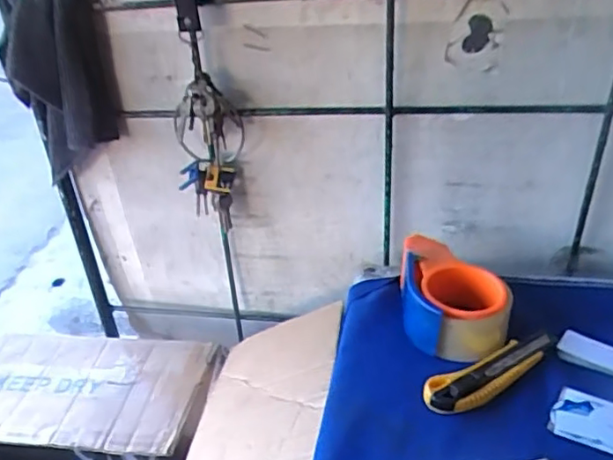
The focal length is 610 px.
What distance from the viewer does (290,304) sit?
85.9cm

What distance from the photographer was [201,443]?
0.653 meters

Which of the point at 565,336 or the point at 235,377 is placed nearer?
the point at 565,336

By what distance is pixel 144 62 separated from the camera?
73.2cm

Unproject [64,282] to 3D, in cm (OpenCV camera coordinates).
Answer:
(-98.2, 21.2, 241.6)

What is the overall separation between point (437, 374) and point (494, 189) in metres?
0.238

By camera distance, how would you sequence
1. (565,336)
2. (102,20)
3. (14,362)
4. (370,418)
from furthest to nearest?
(14,362) > (102,20) > (565,336) > (370,418)

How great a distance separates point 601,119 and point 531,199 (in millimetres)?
110

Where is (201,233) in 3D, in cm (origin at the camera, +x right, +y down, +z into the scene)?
(-14.0, 0.6, 80.6)

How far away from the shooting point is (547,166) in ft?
2.180

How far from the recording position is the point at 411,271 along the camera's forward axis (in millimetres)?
631

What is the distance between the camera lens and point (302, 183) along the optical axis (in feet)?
2.434

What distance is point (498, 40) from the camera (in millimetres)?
616

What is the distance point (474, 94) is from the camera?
639 mm

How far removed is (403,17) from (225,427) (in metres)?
0.464

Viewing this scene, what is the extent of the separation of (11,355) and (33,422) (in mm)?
140

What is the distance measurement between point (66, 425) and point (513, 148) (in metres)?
0.606

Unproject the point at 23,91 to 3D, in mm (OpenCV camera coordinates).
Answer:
(-316, -155, 676)

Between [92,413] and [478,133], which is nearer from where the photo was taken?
[478,133]

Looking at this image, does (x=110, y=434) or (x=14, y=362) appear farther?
(x=14, y=362)

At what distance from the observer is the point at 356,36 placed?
656 millimetres

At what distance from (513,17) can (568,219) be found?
0.231 m

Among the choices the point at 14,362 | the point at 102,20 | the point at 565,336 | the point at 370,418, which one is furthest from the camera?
the point at 14,362
